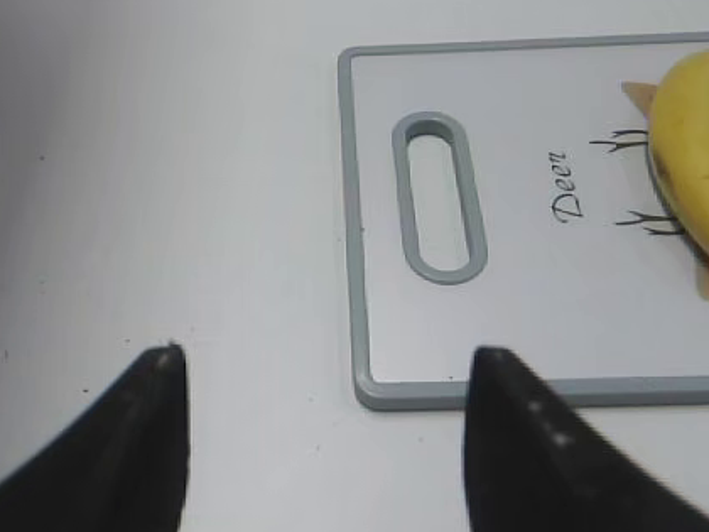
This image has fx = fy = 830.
Question: Let me know the depth of the spot at (115,313). Answer in centimetres. Answer in JSON.
Answer: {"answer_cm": 38}

Question: Tell me the distance from the viewpoint to the spot at (277,56). Answer in centimetres. Answer in JSON.
Answer: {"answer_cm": 49}

Question: What's the camera-distance offset of the spot at (416,206) beyond the spot at (107,522)? Answer in centimetres. Answer in JSON.
Answer: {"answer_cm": 34}

Question: Compare the depth of the spot at (216,363) and the spot at (473,119). Which is farther? Answer in JSON.
Answer: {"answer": "spot at (473,119)"}

Question: Tell me how far into the scene the spot at (564,431) sits, measured from the camera. Answer in centimetres. Answer in JSON.
Answer: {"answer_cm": 10}

Question: Please determine how far apart the spot at (115,313) and the spot at (473,119) are. Answer in centimetres. Answer in JSON.
Answer: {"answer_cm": 21}

Question: Judging from the image, how far is the spot at (416,206) from the spot at (216,363)? Answer in centimetres. Answer in JSON.
Answer: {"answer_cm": 13}

